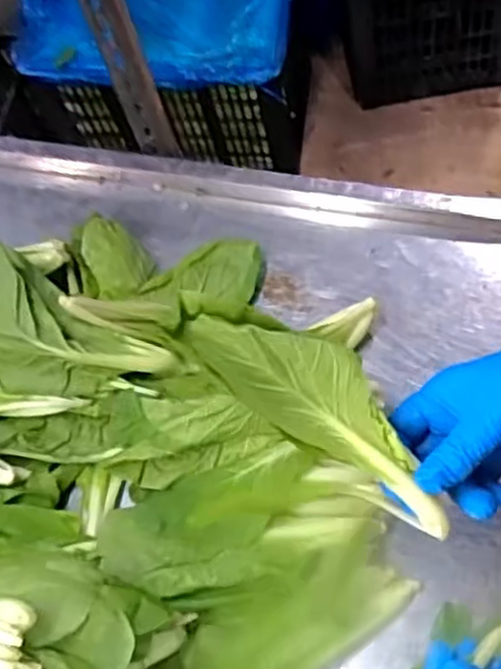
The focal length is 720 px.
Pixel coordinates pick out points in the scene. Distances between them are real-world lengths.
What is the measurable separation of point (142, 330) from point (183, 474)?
0.406ft

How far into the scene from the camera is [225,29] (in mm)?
1295

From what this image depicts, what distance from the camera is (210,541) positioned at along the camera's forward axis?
1.645 ft

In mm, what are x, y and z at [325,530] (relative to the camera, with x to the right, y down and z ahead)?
(54, 142, 506)

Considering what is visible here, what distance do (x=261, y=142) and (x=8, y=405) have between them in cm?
94.0

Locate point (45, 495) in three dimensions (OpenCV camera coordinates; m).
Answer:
(-0.151, 0.124, 0.564)

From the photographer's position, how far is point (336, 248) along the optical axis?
0.65 m

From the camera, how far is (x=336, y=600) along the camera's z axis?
488 mm

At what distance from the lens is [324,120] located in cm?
150.7

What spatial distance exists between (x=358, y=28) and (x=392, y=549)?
1113 millimetres

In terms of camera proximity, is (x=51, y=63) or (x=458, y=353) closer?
(x=458, y=353)

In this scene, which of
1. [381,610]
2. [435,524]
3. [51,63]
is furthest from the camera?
[51,63]

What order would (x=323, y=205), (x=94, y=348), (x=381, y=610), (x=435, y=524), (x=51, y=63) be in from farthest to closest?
1. (x=51, y=63)
2. (x=323, y=205)
3. (x=94, y=348)
4. (x=381, y=610)
5. (x=435, y=524)

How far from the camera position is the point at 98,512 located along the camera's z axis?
0.56m

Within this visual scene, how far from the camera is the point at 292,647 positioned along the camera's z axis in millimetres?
472

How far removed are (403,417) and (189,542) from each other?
17.9cm

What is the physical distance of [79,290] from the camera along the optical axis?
618 mm

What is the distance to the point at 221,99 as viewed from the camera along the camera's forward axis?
1.31 m

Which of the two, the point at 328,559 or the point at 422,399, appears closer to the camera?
the point at 422,399

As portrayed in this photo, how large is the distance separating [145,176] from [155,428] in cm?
28.0

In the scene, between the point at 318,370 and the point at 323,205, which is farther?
the point at 323,205

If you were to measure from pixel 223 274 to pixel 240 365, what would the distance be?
25.5 cm

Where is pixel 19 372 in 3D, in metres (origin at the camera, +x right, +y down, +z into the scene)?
(-0.167, 0.032, 0.571)
